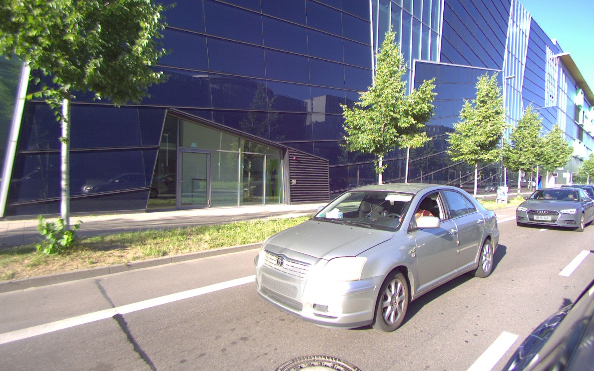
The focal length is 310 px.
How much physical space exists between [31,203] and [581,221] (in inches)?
647

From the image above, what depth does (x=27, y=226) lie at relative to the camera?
24.9ft

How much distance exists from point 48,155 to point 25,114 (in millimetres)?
1191

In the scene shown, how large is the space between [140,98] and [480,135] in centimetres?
1781

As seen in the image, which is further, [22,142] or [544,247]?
[22,142]

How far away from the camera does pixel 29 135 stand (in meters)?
8.51

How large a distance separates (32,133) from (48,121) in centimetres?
49

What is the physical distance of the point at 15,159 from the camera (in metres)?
8.37

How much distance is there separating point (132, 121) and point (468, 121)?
17704 millimetres

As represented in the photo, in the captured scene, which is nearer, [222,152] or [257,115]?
[257,115]

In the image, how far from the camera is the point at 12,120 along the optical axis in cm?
829

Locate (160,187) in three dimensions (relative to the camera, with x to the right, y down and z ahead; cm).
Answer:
(-833, 31, 1924)

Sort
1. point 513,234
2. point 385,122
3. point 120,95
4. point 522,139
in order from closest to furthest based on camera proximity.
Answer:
point 120,95, point 513,234, point 385,122, point 522,139

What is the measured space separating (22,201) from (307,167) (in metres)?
12.9

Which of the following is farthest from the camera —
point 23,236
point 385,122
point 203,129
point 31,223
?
point 203,129

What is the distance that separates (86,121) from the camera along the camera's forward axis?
9370 millimetres

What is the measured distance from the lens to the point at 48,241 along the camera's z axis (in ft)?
17.4

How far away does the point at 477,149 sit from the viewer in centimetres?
1752

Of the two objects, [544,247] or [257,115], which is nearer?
[544,247]

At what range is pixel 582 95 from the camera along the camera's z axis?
220ft

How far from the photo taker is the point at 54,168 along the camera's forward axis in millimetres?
8895

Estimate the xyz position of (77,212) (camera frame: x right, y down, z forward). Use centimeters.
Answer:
(-649, 90, 925)

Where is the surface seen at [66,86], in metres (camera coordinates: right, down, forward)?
(-3.67, -1.49, 4.97)
